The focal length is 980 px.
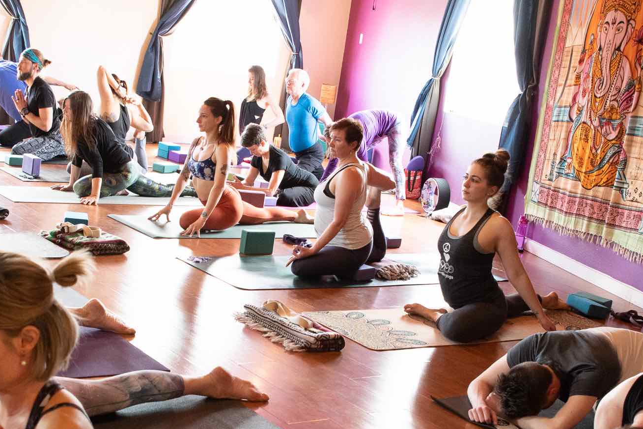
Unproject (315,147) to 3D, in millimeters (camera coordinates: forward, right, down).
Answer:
(8521, -61, -567)

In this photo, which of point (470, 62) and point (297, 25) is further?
point (297, 25)

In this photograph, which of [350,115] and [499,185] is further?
[350,115]

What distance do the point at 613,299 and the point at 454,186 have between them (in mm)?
3127

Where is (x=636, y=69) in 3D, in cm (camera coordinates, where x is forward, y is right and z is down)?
(699, 217, -98)

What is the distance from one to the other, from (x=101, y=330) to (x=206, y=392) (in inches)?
36.8

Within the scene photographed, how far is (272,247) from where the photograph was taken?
6.66 m

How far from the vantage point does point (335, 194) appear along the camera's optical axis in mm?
6030

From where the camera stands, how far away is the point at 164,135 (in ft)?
37.3

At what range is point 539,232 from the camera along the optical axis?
801cm

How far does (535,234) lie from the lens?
8.08m

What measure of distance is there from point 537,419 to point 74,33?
808 centimetres

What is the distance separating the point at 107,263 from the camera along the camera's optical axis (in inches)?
226

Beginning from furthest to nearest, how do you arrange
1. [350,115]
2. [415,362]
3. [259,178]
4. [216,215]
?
[350,115] > [259,178] > [216,215] > [415,362]

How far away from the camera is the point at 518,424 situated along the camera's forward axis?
3911mm

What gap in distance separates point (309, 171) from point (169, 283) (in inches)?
120

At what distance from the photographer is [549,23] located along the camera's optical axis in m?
8.30

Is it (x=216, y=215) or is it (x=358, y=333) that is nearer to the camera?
(x=358, y=333)

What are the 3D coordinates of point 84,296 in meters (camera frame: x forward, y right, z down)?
(4.95, -1.22, 0.42)

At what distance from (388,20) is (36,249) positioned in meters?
6.37

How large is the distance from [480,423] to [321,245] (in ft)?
7.18

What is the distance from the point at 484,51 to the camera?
9478mm

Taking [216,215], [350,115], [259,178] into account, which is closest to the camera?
[216,215]
